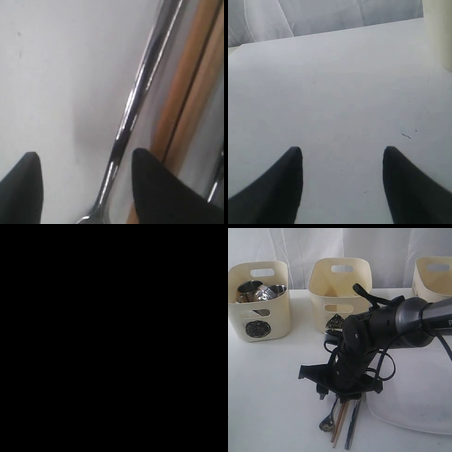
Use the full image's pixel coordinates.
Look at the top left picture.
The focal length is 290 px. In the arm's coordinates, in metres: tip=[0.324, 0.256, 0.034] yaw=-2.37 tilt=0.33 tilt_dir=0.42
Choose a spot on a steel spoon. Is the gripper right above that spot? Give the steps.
Steel spoon: at (127, 119)
Where the gripper would land: (98, 168)
Error right in the image ≈ 0.013 m
Error up in the image ≈ 0.028 m
Image right, in the arm's axes = (cos(yaw), sin(yaw)) = (cos(-2.37), sin(-2.37)) = (-0.717, -0.697)
Image up, in the arm's axes = (-sin(yaw), cos(yaw)) = (0.697, -0.717)
Move = error right * image right + error up * image up = 0.013 * (-0.717, -0.697) + 0.028 * (0.697, -0.717) = (0.010, -0.029) m
Goal = tip + move = (0.324, 0.256) + (0.010, -0.029) = (0.334, 0.227) m
Length of the move = sqrt(0.010^2 + (-0.029)^2) = 0.031 m
Lined up (within 0.02 m)? 0.031 >= 0.02, so no
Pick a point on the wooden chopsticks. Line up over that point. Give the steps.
Wooden chopsticks: at (197, 83)
Where the gripper would land: (98, 168)
Error right in the image ≈ 0.040 m
Error up in the image ≈ 0.046 m
Image right, in the arm's axes = (cos(yaw), sin(yaw)) = (cos(-2.37), sin(-2.37)) = (-0.717, -0.697)
Image up, in the arm's axes = (-sin(yaw), cos(yaw)) = (0.697, -0.717)
Move = error right * image right + error up * image up = 0.040 * (-0.717, -0.697) + 0.046 * (0.697, -0.717) = (0.003, -0.061) m
Goal = tip + move = (0.324, 0.256) + (0.003, -0.061) = (0.327, 0.195) m
Length of the move = sqrt(0.003^2 + (-0.061)^2) = 0.061 m
Lined up before the move (within 0.02 m)? 0.061 >= 0.02, so no
